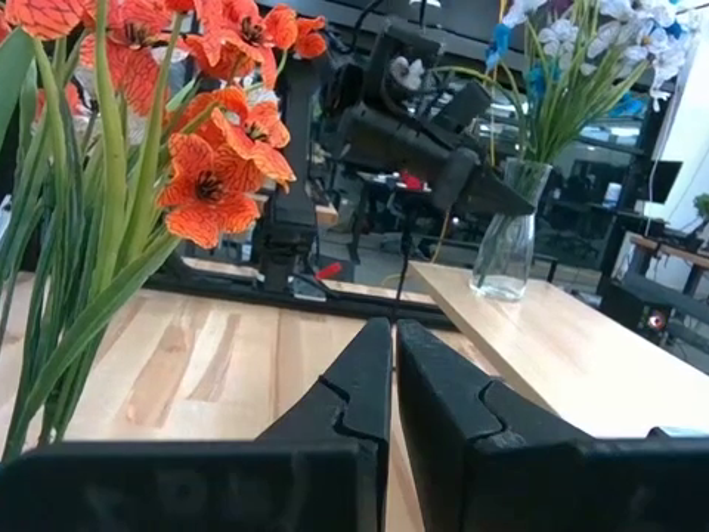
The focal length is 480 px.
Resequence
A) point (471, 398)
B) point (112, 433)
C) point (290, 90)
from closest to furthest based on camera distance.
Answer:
1. point (471, 398)
2. point (112, 433)
3. point (290, 90)

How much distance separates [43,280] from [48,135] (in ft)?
0.173

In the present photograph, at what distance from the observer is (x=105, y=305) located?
0.513 feet

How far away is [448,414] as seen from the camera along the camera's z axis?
0.066 m

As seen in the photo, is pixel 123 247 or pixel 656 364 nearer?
pixel 123 247

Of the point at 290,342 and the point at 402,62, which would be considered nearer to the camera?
the point at 402,62

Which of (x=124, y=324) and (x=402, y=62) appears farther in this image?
(x=124, y=324)

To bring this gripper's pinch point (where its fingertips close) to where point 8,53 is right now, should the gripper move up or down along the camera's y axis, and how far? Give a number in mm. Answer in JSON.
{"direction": "up", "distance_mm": 85}

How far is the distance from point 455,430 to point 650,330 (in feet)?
13.018

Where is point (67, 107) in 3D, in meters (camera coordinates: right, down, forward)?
(-0.099, -0.055, 0.165)

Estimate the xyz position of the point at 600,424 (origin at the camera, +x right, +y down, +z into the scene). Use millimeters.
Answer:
(146, 94, 284)

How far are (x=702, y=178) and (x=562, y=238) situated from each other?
3.773ft

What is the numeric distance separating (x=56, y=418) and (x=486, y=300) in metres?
0.401

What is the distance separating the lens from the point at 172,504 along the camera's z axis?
0.036 metres

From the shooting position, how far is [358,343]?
0.091 metres

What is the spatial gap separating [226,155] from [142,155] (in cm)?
2.6

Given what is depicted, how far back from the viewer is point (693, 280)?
3.271 metres

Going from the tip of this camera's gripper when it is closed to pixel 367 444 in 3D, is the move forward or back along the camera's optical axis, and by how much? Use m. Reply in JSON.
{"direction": "back", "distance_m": 0.052}

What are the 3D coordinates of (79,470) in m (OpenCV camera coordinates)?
(-0.020, 0.015, 0.035)

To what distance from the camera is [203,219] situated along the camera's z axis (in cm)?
14.6

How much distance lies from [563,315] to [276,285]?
0.429 m

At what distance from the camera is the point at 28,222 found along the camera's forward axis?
0.180m

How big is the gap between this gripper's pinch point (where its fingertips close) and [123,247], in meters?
0.101

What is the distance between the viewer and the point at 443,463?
0.226 ft

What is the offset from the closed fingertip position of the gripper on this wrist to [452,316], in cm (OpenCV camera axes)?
(8.0, 3.0, 33.9)

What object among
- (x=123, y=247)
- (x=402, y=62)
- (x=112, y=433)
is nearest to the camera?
(x=123, y=247)

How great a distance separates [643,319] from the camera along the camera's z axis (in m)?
3.415
